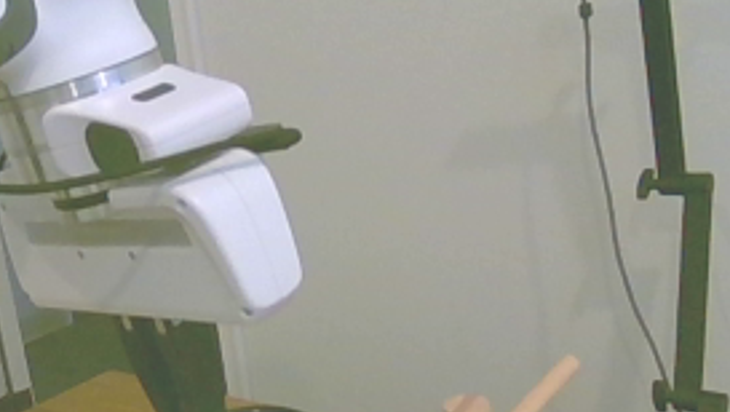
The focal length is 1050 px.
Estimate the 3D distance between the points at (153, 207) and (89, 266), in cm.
7.3
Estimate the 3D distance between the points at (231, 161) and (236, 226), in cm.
3.0
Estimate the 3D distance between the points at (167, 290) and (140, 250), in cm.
2.4
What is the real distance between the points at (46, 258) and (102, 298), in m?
0.05
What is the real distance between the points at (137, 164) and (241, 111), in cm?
5.5
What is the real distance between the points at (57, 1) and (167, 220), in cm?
11.0
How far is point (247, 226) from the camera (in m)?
0.46
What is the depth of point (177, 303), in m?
0.51
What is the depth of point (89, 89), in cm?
47.9
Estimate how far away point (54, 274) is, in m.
0.57
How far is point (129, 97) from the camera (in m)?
0.48
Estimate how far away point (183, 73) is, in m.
0.51
